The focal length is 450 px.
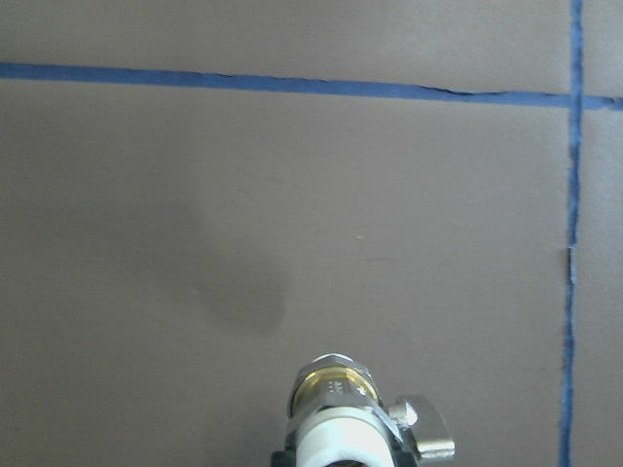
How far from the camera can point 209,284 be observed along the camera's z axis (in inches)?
11.51

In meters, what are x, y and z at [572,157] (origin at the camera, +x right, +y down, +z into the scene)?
(0.187, -0.057, 0.324)

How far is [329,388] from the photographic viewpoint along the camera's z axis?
184mm

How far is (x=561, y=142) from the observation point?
0.323m

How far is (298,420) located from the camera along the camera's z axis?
168mm

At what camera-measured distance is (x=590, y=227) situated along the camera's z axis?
12.80 inches

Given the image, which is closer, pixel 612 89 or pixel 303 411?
pixel 303 411

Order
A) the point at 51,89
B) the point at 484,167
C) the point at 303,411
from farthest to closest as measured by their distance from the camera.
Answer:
the point at 484,167
the point at 51,89
the point at 303,411

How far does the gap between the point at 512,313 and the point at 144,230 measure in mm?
255

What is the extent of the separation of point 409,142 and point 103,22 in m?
0.212

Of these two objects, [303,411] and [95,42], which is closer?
[303,411]

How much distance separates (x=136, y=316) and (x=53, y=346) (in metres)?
0.053

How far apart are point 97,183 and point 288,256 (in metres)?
0.129

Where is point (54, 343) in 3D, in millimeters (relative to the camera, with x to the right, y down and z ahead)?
(-160, 67, 281)

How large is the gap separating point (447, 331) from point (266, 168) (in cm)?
16.6

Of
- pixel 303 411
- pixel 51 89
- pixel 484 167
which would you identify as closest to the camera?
pixel 303 411

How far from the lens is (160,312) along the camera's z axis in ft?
0.947

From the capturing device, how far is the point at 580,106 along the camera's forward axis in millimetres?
325

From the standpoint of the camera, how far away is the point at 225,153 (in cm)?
29.4

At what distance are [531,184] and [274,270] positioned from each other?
0.190 m

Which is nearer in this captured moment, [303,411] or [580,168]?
[303,411]

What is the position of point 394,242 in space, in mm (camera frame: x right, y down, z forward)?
(56, 5, 308)

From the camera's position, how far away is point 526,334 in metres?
0.318
